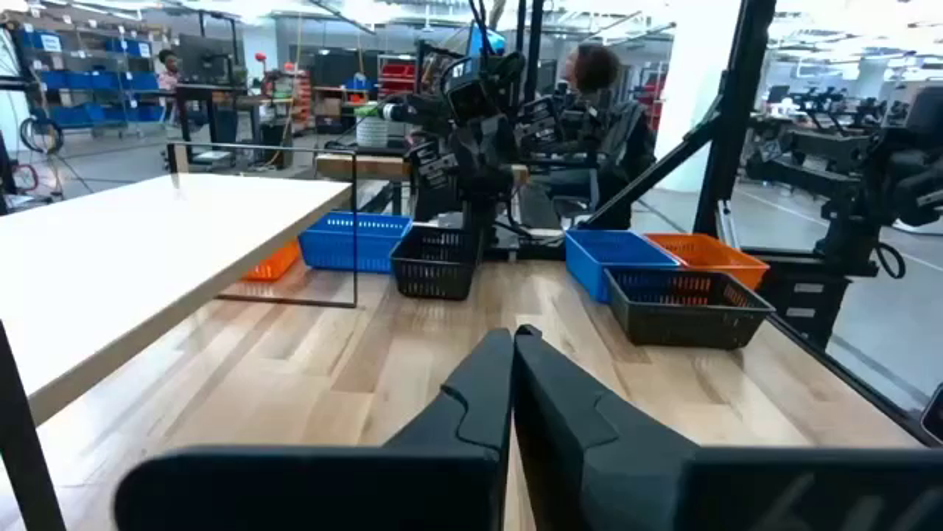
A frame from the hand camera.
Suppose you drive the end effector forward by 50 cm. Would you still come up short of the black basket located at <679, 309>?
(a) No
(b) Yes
a
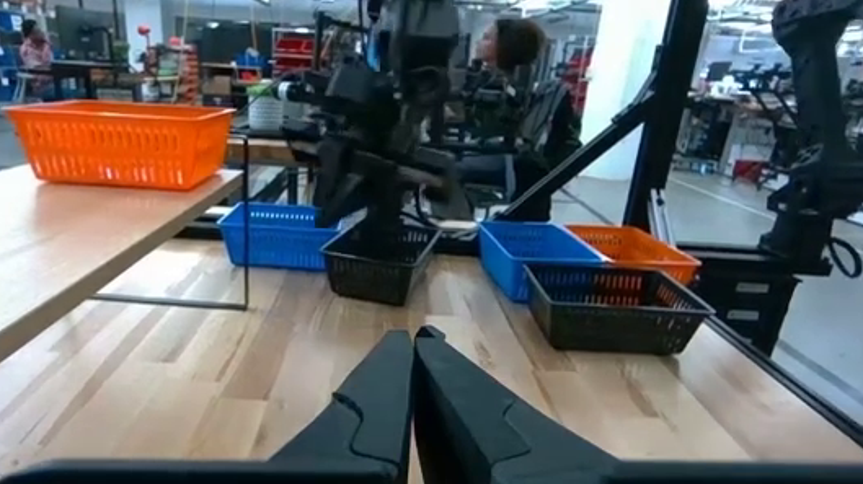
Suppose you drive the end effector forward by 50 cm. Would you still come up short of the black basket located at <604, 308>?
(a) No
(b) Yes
a
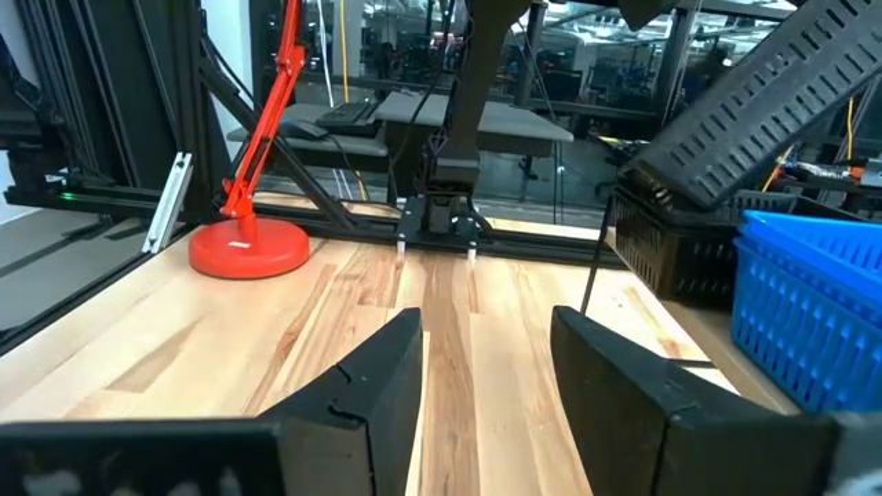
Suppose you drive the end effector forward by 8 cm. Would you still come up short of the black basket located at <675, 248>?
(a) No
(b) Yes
b
